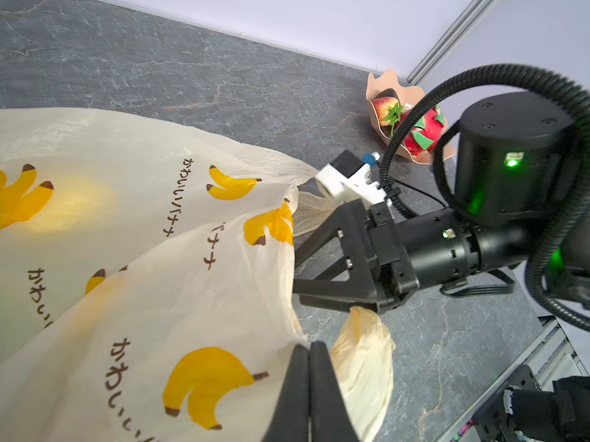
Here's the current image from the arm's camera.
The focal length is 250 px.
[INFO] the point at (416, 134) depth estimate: 0.493 m
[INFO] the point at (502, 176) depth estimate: 0.145 m
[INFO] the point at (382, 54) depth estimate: 0.683 m
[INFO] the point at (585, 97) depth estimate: 0.117 m
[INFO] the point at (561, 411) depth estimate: 0.334 m
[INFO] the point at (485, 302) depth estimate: 0.496 m
